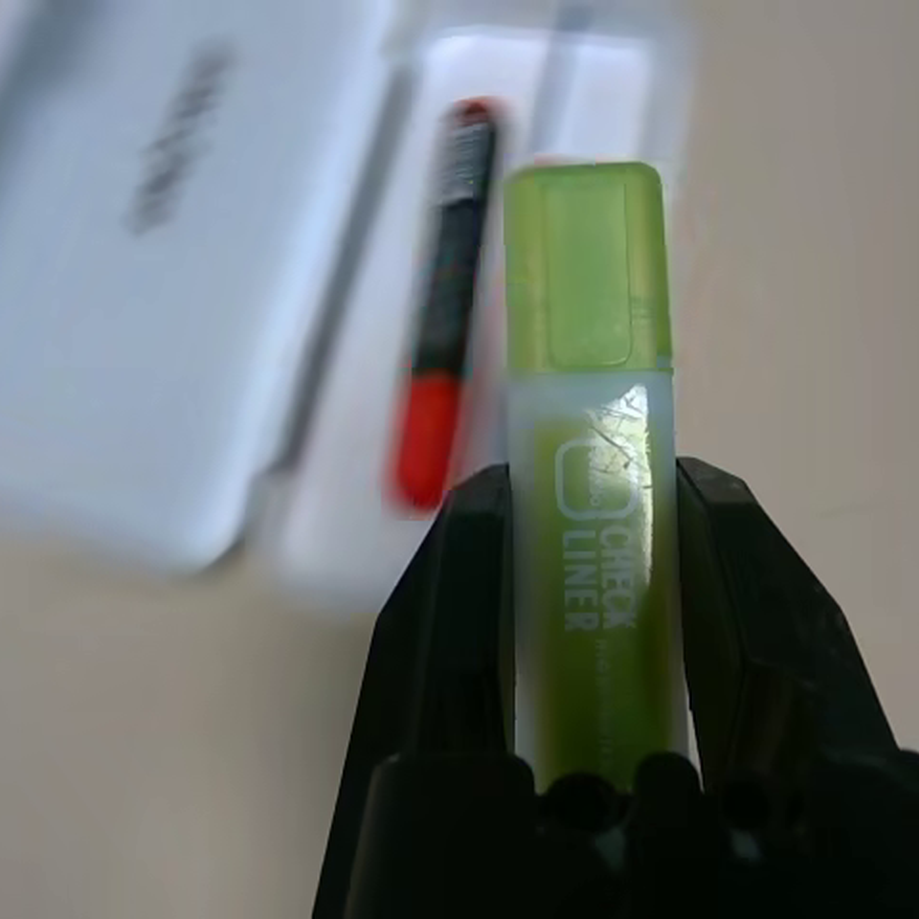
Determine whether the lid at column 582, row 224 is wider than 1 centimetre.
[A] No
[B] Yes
B
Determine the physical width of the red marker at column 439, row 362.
1.2 centimetres
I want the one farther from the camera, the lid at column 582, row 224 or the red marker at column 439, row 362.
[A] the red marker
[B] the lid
A
